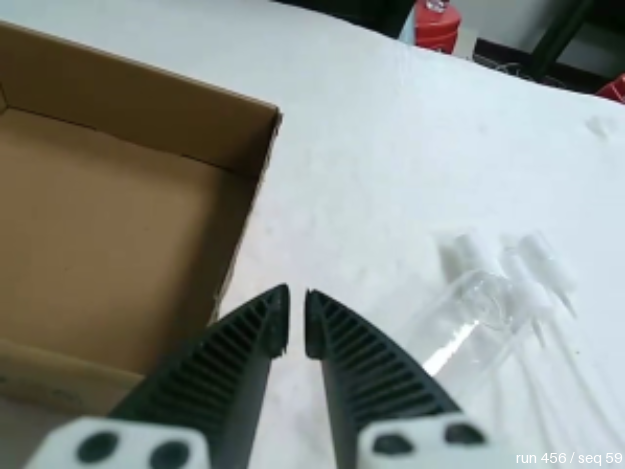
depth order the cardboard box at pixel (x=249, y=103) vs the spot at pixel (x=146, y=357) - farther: the cardboard box at pixel (x=249, y=103)
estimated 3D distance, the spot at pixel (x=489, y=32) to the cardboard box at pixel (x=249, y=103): 2.186 m
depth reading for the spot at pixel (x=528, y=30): 2.024 m
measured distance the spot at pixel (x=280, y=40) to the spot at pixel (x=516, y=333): 0.289 m
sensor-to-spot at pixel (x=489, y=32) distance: 2.059 m
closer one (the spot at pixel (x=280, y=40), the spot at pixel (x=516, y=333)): the spot at pixel (x=516, y=333)
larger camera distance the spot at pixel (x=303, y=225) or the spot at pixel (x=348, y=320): the spot at pixel (x=303, y=225)
